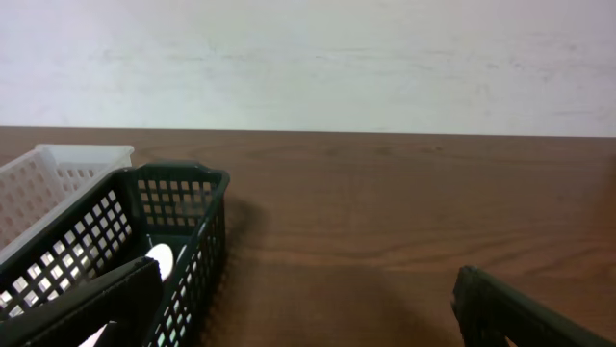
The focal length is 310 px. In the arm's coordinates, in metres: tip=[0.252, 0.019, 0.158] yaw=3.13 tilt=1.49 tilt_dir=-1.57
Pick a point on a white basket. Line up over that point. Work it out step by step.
White basket: pixel (48, 177)
Where the gripper would land: below the picture
Error right in the picture ≈ -0.307 m
Error up in the picture ≈ 0.241 m
Picture right, in the arm's axes = (cos(yaw), sin(yaw)) = (cos(3.13), sin(3.13)) = (-1.000, 0.012)
Picture up, in the arm's axes = (-sin(yaw), cos(yaw)) = (-0.012, -1.000)
Move = error right × picture right + error up × picture up = -0.307 × (-1.000, 0.012) + 0.241 × (-0.012, -1.000) = (0.304, -0.245) m
Goal = tip + move = (0.252, 0.019) + (0.304, -0.245) = (0.556, -0.226) m
Distance to move = √(0.304² + (-0.245)²) = 0.390 m
Lined up before moving (within 0.02 m)? 0.390 ≥ 0.02, so no
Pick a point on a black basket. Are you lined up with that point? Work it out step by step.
Black basket: pixel (155, 203)
Where the gripper would land: below the picture
Error right in the picture ≈ -0.170 m
Error up in the picture ≈ 0.208 m
Picture right, in the arm's axes = (cos(yaw), sin(yaw)) = (cos(3.13), sin(3.13)) = (-1.000, 0.012)
Picture up, in the arm's axes = (-sin(yaw), cos(yaw)) = (-0.012, -1.000)
Move = error right × picture right + error up × picture up = -0.170 × (-1.000, 0.012) + 0.208 × (-0.012, -1.000) = (0.168, -0.210) m
Goal = tip + move = (0.252, 0.019) + (0.168, -0.210) = (0.420, -0.191) m
Distance to move = √(0.168² + (-0.210)²) = 0.269 m
Lined up (within 0.02 m)? 0.269 ≥ 0.02, so no
